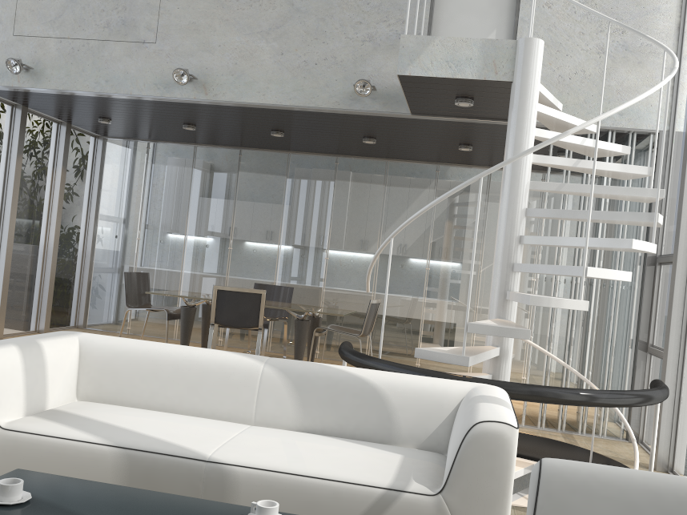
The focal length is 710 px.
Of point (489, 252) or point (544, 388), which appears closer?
point (544, 388)

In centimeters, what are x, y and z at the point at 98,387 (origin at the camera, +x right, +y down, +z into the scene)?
(-134, 71, 389)

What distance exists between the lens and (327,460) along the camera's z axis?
316 cm

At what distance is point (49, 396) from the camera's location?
12.0ft

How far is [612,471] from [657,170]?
452 cm

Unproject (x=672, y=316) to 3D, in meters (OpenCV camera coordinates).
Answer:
(2.42, 0.43, 5.17)

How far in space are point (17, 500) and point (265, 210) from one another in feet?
24.3

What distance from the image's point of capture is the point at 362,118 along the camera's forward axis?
22.6 feet

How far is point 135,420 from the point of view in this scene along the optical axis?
352cm

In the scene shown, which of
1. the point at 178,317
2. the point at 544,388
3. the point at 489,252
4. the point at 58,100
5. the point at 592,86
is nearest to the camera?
the point at 544,388

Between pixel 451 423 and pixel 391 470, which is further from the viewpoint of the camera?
pixel 451 423

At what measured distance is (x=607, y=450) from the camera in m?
5.68

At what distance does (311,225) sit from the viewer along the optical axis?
30.9 feet

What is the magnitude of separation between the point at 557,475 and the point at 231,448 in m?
1.54

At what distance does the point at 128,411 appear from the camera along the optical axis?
3708 mm

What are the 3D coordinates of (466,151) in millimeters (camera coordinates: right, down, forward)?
(1406, -1208, 8103)

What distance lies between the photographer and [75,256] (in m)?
9.80

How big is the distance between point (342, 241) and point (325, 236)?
0.76 feet

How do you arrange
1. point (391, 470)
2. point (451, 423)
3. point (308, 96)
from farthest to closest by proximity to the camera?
point (308, 96)
point (451, 423)
point (391, 470)

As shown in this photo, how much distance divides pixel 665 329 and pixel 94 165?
7.67 meters

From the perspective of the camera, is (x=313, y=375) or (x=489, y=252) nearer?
(x=313, y=375)

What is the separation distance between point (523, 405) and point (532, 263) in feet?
8.23

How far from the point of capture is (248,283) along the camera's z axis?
9557mm
